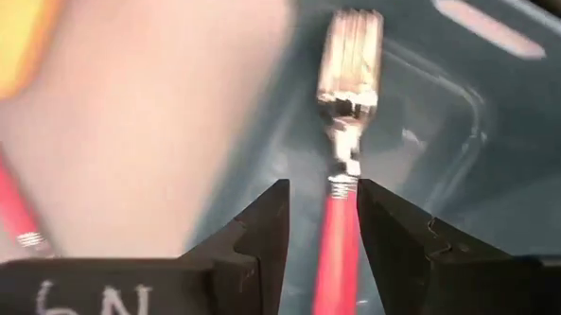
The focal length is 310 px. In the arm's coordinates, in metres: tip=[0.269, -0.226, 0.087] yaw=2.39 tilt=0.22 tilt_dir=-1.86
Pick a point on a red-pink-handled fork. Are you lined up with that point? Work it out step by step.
Red-pink-handled fork: pixel (338, 229)
Spot straight below the gripper: (334, 156)
Gap right in the picture ≈ 0.003 m
Gap up in the picture ≈ -0.044 m
Picture right, in the arm's axes = (cos(yaw), sin(yaw)) = (cos(2.39), sin(2.39)) = (-0.731, 0.683)
Picture up, in the arm's axes = (-sin(yaw), cos(yaw)) = (-0.683, -0.731)
Move = gap right * picture right + gap up * picture up = 0.003 * (-0.731, 0.683) + (-0.044) * (-0.683, -0.731) = (0.028, 0.034) m
New position = tip + move = (0.269, -0.226) + (0.028, 0.034) = (0.297, -0.192) m
Distance to move = sqrt(0.028^2 + 0.034^2) = 0.044 m
Lined up (within 0.02 m)? 0.044 >= 0.02, so no
